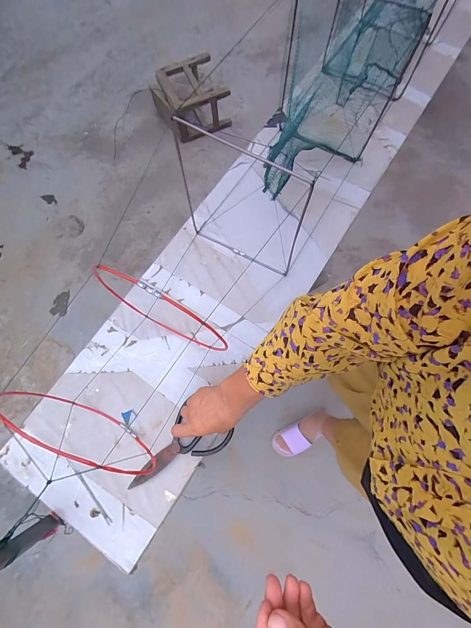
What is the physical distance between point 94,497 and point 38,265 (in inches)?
48.79

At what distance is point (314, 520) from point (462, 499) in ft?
3.370

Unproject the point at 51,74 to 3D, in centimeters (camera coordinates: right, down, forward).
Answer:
(-103.2, -134.1, 163.2)

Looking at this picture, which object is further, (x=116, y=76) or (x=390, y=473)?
(x=116, y=76)

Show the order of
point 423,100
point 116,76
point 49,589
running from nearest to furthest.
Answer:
point 423,100 < point 49,589 < point 116,76

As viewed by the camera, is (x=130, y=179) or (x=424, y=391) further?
(x=130, y=179)

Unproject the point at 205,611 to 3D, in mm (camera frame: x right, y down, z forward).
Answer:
(-105, 1025, 1004)

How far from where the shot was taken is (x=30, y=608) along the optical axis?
1001 millimetres

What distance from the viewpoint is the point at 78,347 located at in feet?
4.215

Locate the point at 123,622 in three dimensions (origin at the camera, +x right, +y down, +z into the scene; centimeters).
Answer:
(-38.2, 105.6, 99.8)

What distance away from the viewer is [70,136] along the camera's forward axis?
1.543 meters

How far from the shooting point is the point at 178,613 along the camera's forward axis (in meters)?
1.006

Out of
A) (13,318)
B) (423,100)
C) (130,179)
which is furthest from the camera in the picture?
(130,179)

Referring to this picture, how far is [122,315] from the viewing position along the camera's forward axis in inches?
22.40

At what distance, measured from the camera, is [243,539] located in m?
1.046

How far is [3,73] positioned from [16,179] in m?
0.658

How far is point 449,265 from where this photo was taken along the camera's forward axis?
18.0 centimetres

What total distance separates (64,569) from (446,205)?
90.65 inches

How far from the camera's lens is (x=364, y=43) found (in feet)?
1.952

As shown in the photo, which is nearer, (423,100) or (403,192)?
(423,100)

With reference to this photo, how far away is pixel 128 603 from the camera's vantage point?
3.331 ft

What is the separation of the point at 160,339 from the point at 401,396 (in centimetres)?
41.1

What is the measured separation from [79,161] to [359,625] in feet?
7.298
